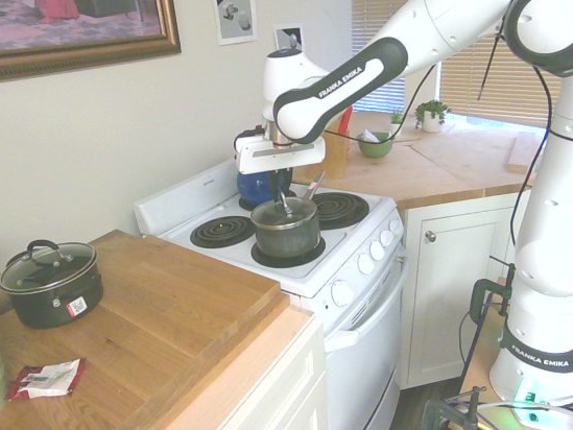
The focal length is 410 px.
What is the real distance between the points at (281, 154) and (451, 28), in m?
0.428
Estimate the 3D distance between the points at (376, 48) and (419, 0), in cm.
9.0
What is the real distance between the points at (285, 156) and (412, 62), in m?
0.363
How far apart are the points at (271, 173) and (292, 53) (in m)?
0.270
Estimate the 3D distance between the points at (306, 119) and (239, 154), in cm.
22.4
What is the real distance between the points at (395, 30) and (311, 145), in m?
0.348
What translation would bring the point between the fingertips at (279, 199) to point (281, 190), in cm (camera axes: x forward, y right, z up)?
-2.0, 0.5, 2.2
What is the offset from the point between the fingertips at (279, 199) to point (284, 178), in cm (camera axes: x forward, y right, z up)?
-4.3, 1.3, 4.8
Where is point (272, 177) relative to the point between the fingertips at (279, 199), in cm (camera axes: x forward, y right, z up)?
-5.6, -1.3, 5.0
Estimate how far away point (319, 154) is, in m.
0.936
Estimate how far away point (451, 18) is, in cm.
57.9
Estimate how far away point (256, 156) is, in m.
0.887
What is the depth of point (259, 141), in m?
0.870
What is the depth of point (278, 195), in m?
0.973
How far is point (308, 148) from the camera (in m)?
0.921
